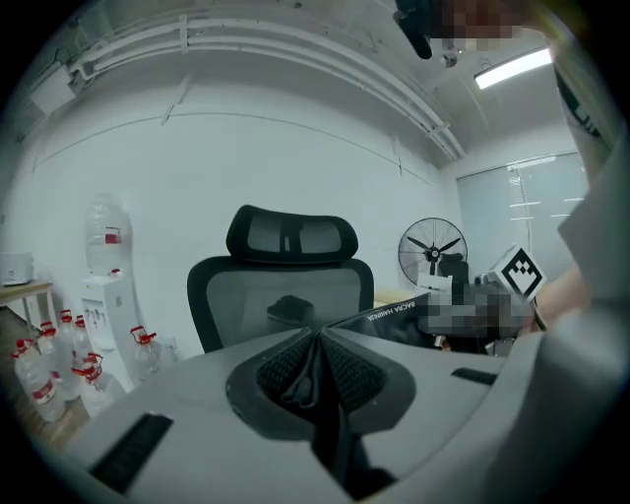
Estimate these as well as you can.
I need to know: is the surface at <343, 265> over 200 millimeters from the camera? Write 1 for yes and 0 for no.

1

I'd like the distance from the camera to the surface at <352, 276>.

Approx. 499 millimeters.

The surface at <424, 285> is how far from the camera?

Approx. 1194 millimeters.

